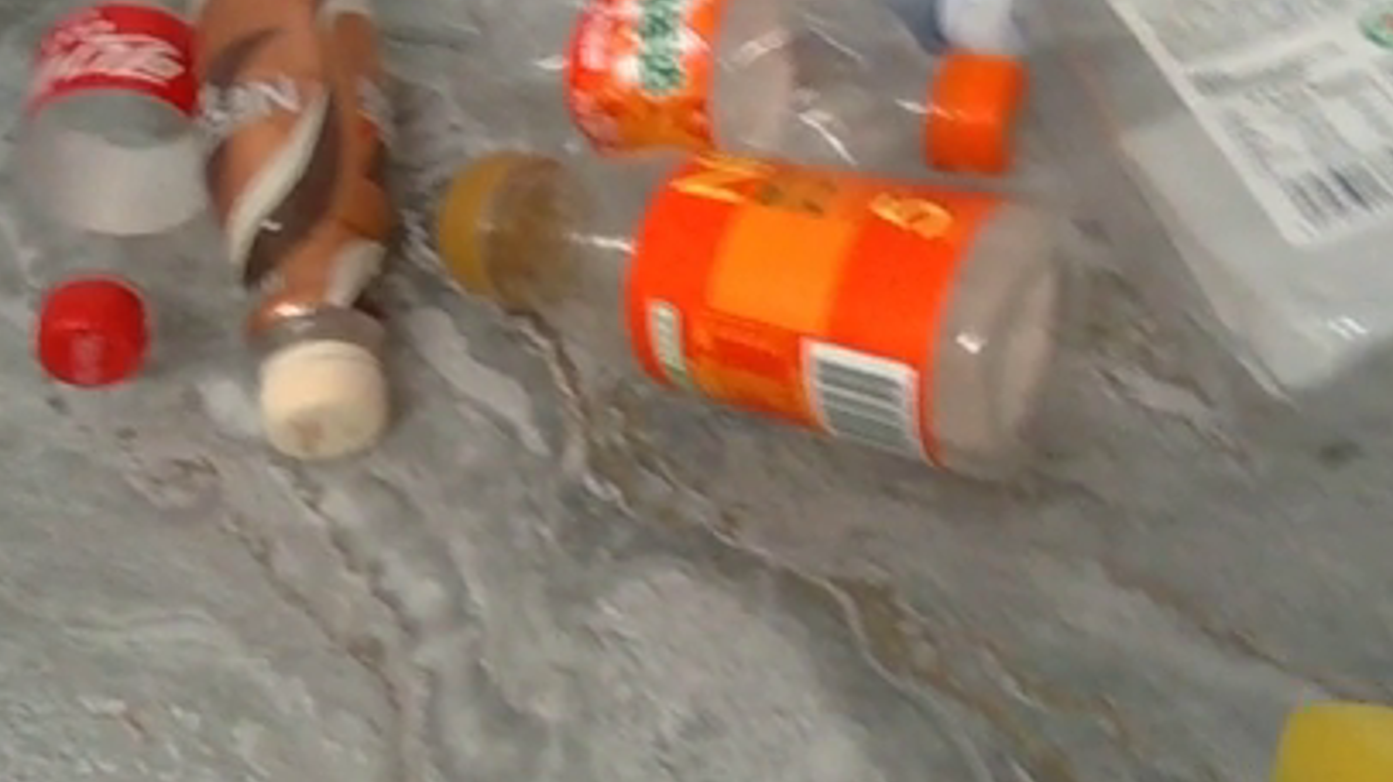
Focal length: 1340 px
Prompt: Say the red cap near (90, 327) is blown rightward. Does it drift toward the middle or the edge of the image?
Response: the middle

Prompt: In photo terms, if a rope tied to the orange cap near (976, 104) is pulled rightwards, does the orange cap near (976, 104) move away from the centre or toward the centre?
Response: away from the centre

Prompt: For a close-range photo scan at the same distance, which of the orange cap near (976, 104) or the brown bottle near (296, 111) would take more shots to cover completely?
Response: the brown bottle

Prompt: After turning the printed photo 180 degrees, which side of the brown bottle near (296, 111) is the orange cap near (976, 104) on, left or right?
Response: left

